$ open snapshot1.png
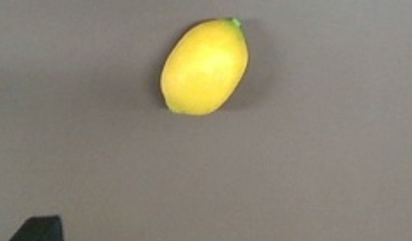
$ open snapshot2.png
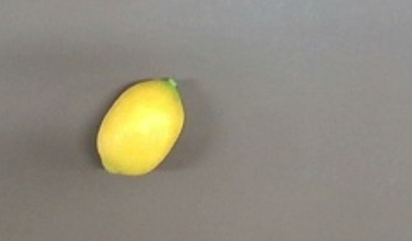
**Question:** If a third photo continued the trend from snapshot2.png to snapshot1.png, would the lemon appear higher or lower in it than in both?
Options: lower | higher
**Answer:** higher

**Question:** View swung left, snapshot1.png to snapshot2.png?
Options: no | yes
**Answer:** no

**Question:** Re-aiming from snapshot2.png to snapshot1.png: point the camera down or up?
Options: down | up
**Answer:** down

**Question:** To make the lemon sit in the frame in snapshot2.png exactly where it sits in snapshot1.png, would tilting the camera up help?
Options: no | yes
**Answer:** no

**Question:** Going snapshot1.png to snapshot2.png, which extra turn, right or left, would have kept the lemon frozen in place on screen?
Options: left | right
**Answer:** left

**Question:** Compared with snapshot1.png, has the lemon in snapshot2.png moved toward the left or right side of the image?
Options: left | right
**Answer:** left

